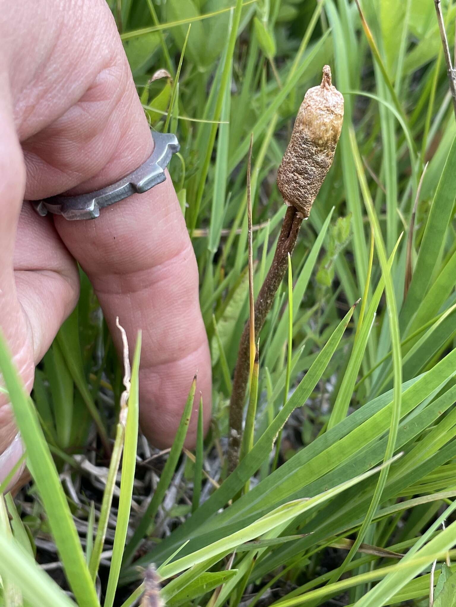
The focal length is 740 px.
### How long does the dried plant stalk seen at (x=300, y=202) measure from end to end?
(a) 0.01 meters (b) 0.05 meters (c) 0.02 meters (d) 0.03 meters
b

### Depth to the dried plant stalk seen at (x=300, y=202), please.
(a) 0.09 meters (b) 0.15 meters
a

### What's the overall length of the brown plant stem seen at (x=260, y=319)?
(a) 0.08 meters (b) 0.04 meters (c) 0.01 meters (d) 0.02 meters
b

